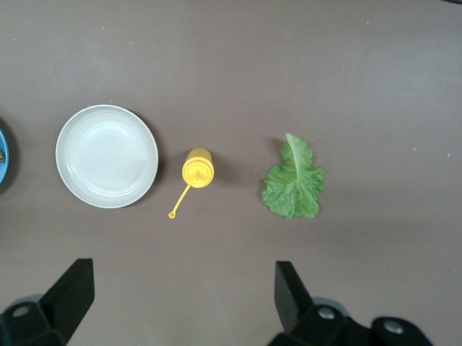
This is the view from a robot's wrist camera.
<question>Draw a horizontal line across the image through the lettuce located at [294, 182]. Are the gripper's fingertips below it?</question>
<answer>yes</answer>
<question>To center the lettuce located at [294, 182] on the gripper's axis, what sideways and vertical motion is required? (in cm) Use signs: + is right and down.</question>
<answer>(17.7, 3.9)</answer>
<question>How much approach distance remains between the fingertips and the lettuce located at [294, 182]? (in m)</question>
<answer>0.410</answer>
